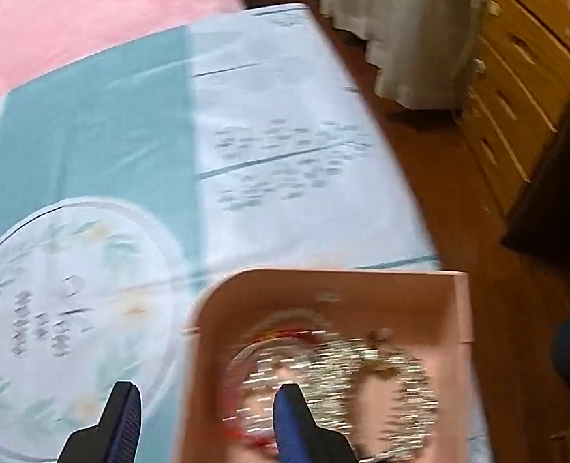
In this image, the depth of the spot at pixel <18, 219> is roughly 29 centimeters.
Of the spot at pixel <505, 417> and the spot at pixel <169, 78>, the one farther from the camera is the spot at pixel <505, 417>.
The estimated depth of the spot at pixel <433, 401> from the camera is 20 centimeters.
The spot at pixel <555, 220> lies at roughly 89 centimeters from the camera.
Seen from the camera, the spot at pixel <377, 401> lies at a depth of 20 centimeters.
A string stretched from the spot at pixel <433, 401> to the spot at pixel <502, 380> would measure 79 centimeters.
